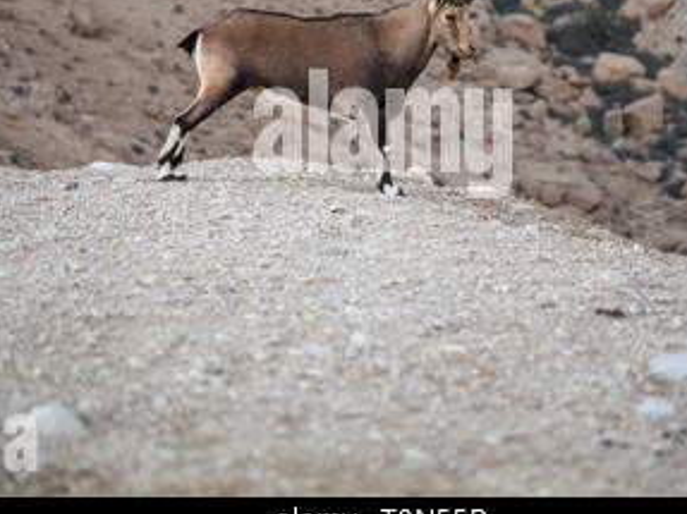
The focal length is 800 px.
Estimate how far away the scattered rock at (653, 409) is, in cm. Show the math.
Edges: (639, 403), (673, 413)
Real span ~ 16.0 cm
Span in the image = sqrt((673 - 639)**2 + (413 - 403)**2) = 35 px
Depth = focal length * real span / span in the image = 800 * 16.0 / 35 = 365.7 cm
